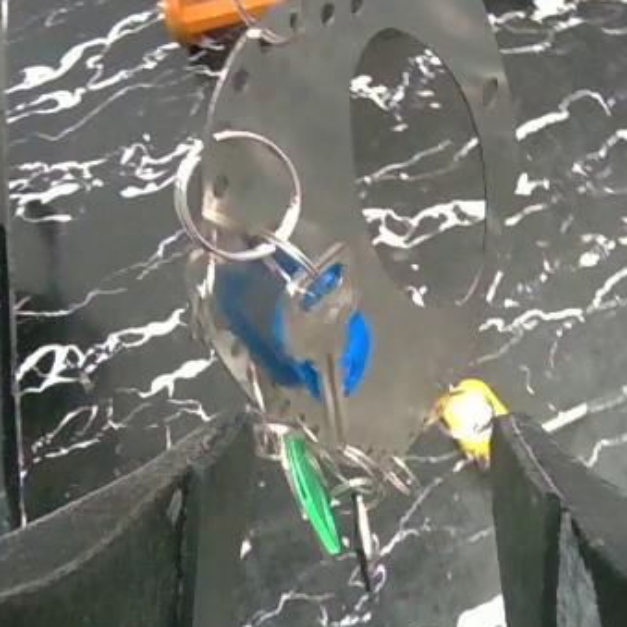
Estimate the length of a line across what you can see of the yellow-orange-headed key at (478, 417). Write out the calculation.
True size ≈ 2.5 cm
Endpoints: (454, 439), (498, 400)
Size in the image = √((498 − 454)² + (439 − 400)²) = 59 px
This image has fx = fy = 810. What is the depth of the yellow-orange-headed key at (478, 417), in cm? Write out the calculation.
Depth = focal length × true size / size in the image = 810 × 2.5 / 59 = 34.3 cm
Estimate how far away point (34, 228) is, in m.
0.46
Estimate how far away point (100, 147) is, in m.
0.49
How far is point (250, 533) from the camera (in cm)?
33.1
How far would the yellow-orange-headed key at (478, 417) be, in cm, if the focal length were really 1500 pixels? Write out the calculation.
Depth = focal length × true size / size in the image = 1500 × 2.5 / 59 = 63.6 cm
